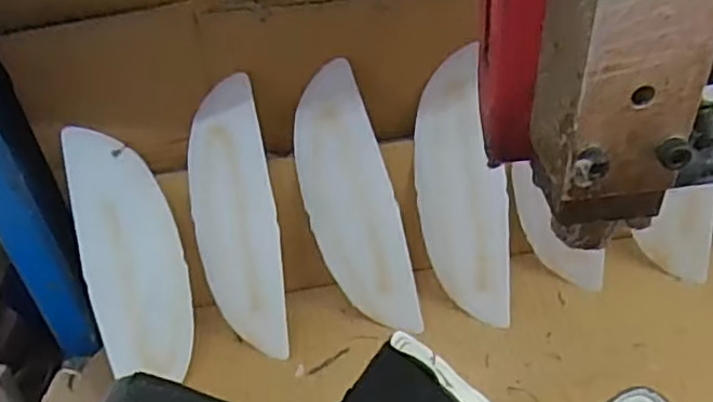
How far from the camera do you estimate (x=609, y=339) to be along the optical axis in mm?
544

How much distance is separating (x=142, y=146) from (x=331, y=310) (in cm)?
20.6

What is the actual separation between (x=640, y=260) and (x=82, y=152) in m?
0.466

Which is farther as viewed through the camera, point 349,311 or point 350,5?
point 349,311

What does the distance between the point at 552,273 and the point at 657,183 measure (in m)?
0.408

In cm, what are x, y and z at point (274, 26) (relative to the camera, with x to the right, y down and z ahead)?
(-5.7, -12.3, 49.0)

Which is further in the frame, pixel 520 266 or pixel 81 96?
pixel 520 266

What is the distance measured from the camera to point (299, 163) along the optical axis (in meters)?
0.545

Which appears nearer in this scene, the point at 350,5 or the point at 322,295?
the point at 350,5

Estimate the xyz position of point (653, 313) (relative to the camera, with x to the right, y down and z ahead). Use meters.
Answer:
(0.239, 0.091, 0.561)

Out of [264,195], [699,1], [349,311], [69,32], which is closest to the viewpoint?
[699,1]

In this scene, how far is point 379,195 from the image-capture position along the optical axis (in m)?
0.538

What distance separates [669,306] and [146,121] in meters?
0.440

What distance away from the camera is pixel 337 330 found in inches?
22.71

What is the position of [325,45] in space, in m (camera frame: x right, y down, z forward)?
(-0.022, -0.112, 0.503)

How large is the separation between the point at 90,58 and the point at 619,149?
15.96 inches

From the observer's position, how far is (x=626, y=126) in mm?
191

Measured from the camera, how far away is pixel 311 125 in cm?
53.1

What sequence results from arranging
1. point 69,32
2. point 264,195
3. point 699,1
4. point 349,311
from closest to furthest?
point 699,1 → point 69,32 → point 264,195 → point 349,311

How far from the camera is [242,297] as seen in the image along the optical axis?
55.5 cm

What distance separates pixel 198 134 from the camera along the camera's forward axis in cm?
53.2

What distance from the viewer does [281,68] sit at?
1.679 feet

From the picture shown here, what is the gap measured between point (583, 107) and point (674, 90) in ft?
0.079
